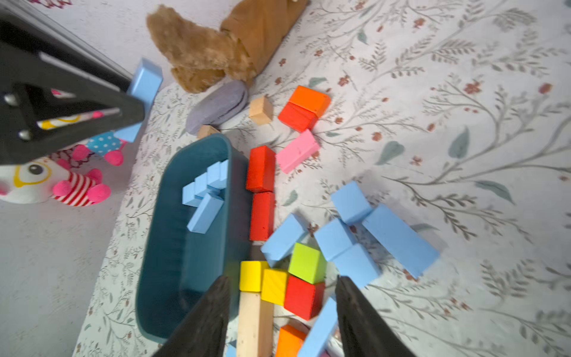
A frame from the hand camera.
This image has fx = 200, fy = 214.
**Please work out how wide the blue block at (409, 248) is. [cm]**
3 cm or so.

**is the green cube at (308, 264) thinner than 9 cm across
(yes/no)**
Yes

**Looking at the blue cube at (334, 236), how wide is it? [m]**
My estimate is 0.03 m.

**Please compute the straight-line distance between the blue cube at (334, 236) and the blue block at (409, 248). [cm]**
Estimated: 7 cm.

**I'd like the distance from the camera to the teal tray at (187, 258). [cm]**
Depth: 34 cm.

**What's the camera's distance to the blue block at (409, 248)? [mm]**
178 mm.

